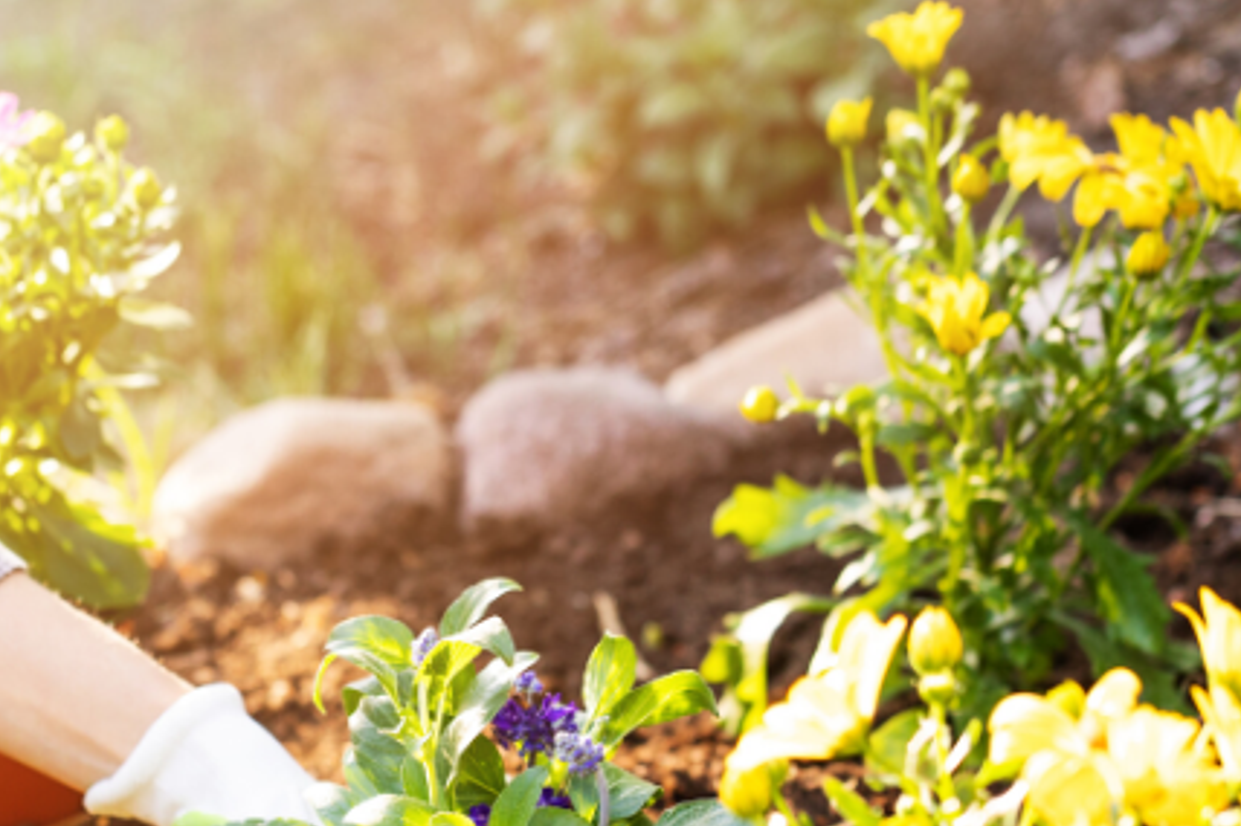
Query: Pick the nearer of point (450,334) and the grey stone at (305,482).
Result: The grey stone at (305,482), by the look of it.
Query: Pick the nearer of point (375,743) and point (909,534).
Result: Point (375,743), by the look of it.
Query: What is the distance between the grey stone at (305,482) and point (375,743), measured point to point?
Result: Straight line: 1.8 ft.
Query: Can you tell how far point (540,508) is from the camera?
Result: 5.0 ft.
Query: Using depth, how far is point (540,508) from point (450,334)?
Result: Roughly 1.3 ft.
